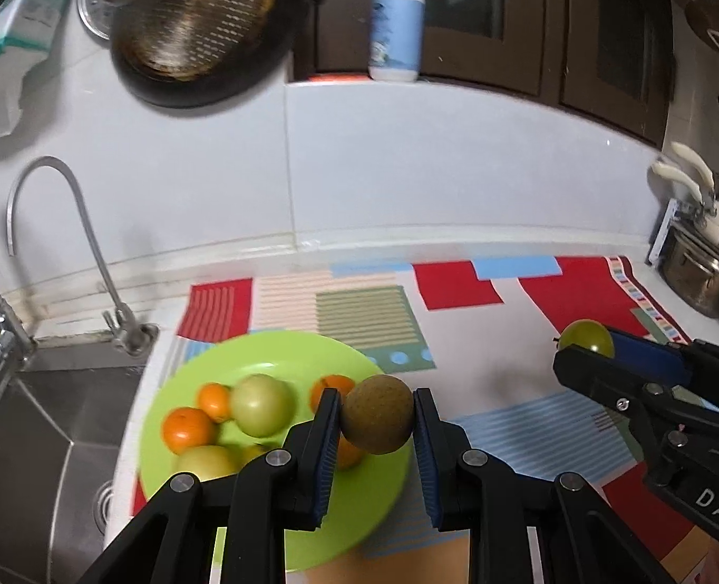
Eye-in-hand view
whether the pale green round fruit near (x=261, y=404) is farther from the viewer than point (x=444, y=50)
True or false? false
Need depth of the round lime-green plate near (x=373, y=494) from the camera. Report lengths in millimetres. The depth is 182 mm.
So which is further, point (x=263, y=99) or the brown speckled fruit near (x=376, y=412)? My answer is point (x=263, y=99).
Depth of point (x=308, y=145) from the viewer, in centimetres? About 33.8 cm.
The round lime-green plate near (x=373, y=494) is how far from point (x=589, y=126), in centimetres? They're about 53.9 cm apart.
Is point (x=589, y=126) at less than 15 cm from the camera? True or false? false
